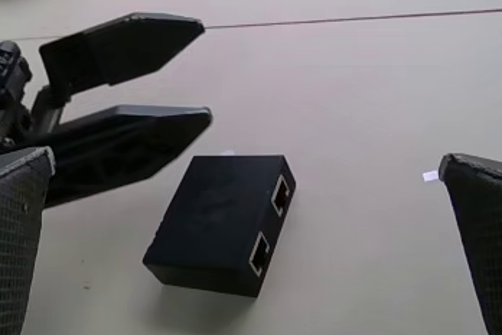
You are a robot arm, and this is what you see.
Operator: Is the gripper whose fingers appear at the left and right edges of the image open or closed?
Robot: It is open.
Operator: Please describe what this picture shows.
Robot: The picture shows a black box with two rectangular sockets on a pale grey surface, with gripper fingers at the left and right edges and the dark jaws of another gripper at the upper left.
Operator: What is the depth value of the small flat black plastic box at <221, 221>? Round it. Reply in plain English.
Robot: From the lens, the small flat black plastic box at <221, 221> is about 22 cm away.
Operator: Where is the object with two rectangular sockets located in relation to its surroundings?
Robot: The black box with two sockets is resting on a pale grey surface, next to the dark jaws of another gripper.
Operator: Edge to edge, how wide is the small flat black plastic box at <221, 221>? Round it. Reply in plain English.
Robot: The true width of the small flat black plastic box at <221, 221> is 5 cm.
